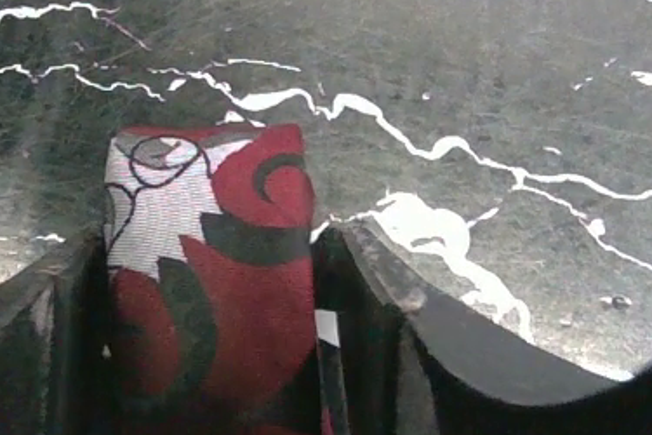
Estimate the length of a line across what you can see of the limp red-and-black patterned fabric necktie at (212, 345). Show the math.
Physical size ≈ 3.0 cm
Edges: (111, 351), (316, 339)
Size in pixels = sqrt((316 - 111)^2 + (351 - 339)^2) = 205 px
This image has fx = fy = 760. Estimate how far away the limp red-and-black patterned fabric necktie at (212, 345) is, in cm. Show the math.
Depth = focal length * physical size / size in pixels = 760 * 3.0 / 205 = 11.1 cm
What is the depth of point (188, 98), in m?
0.16
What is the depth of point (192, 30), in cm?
16.4
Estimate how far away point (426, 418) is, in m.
0.07
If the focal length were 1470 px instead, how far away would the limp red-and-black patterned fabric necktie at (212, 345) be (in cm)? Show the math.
Depth = focal length * physical size / size in pixels = 1470 * 3.0 / 205 = 21.5 cm
